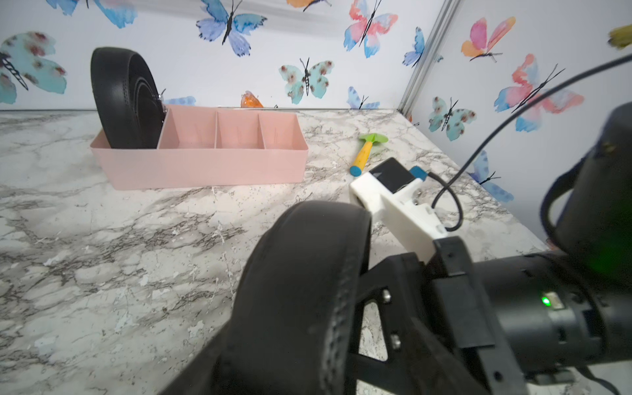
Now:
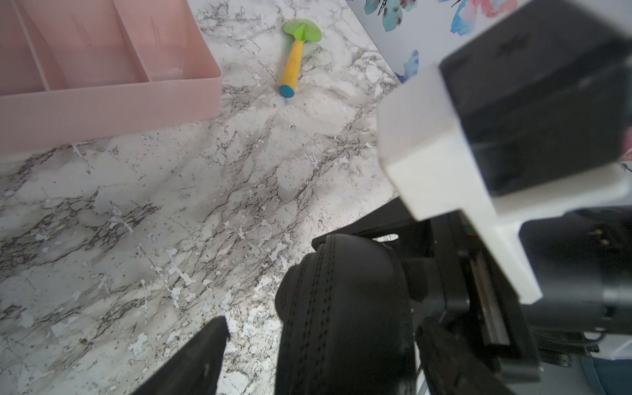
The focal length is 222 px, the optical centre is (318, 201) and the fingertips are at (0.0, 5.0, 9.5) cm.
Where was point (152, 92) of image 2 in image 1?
[264, 156]
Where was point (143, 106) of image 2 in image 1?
[257, 164]
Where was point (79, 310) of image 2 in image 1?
[172, 285]
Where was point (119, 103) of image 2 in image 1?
[245, 160]
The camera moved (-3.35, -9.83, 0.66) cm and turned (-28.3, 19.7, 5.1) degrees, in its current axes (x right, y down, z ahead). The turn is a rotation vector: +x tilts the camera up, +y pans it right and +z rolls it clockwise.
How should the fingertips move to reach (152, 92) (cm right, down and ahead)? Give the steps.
Match in image 1: (264, 156)
Lens distortion: small
Without the rotation = (264, 156) rotated by (28.3, -19.7, -5.1) degrees = (124, 2)
Disparity in y = 2 - 92 = -90 px
Pixels from centre = 2 - 201 = -199 px
Depth = (focal length · move down - pixels from centre · move ahead) / disparity = (222 · (-9.83) - (-199) · 0.66) / (-90) = (-2182.26 - (-131.34)) / (-90) = -2050.92 / (-90) = 22.8 cm
Right of the camera ≈ -17.2 cm
Down from the camera ≈ -10.5 cm
From the fingertips = (right, down, depth) - fingertips = (-17.2, -10.5, 22.8) - (0.0, 5.0, 9.5) = (-17.2, -15.5, 13.3) cm
Would closing now pinch that exact spot? no
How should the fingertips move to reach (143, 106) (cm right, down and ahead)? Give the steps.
Match in image 1: (257, 164)
Lens distortion: small
Without the rotation = (257, 164) rotated by (28.3, -19.7, -5.1) degrees = (116, 17)
Disparity in y = 17 - 106 = -89 px
Pixels from centre = 17 - 201 = -184 px
Depth = (focal length · move down - pixels from centre · move ahead) / disparity = (222 · (-9.83) - (-184) · 0.66) / (-89) = (-2182.26 - (-121.44)) / (-89) = -2060.82 / (-89) = 23.2 cm
Right of the camera ≈ -18.4 cm
Down from the camera ≈ -9.3 cm
From the fingertips = (right, down, depth) - fingertips = (-18.4, -9.3, 23.2) - (0.0, 5.0, 9.5) = (-18.4, -14.3, 13.7) cm
Would closing now pinch that exact spot? no
